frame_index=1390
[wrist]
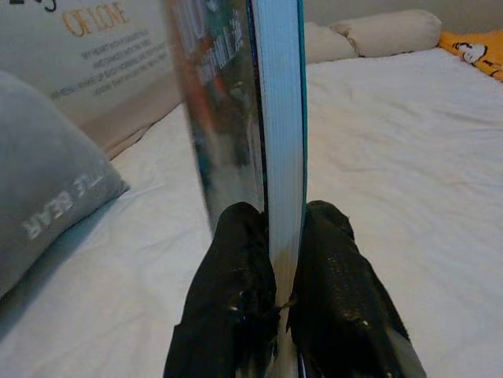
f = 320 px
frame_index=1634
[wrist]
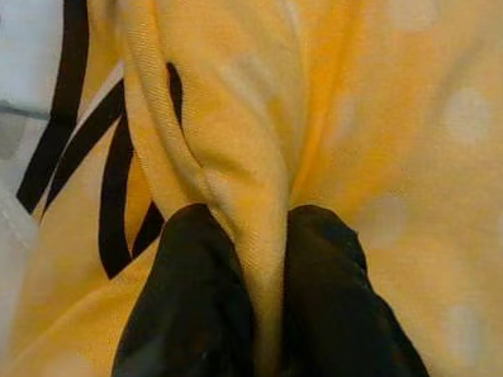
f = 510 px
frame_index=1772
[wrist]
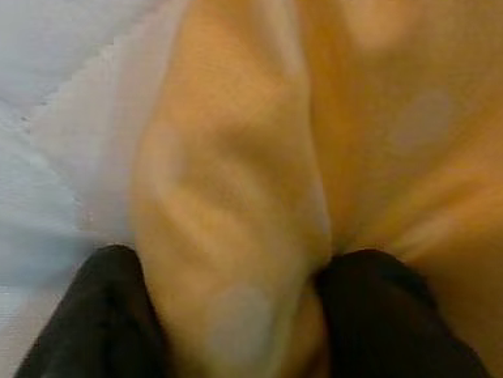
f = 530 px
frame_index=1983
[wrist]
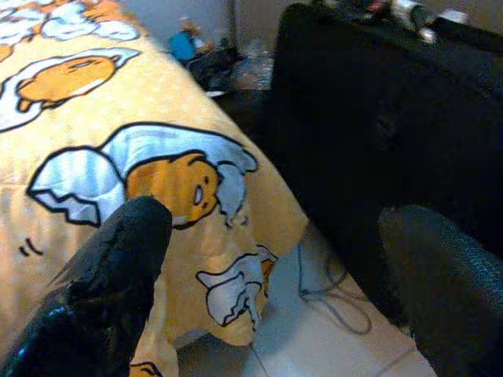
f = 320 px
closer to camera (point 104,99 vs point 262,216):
point 104,99
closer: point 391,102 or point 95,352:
point 95,352
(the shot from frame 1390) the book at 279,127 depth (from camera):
6.7 cm
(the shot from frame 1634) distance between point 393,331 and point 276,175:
3.0 cm
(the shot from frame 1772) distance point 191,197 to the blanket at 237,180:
0.7 cm
